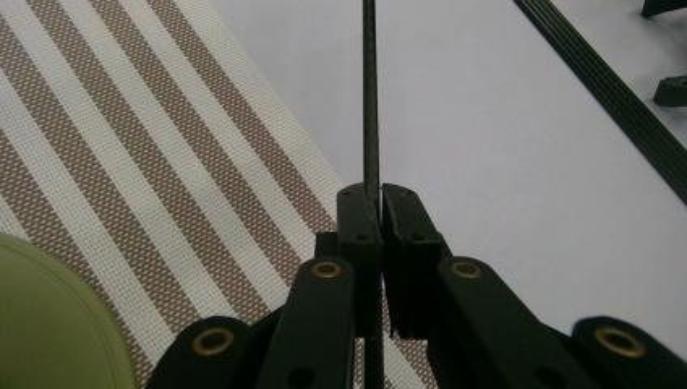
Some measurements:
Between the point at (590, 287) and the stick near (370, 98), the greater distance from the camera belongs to the point at (590, 287).
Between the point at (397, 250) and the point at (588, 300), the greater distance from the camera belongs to the point at (588, 300).
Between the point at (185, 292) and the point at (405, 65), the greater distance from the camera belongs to the point at (405, 65).
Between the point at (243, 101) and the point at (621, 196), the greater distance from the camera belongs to the point at (621, 196).
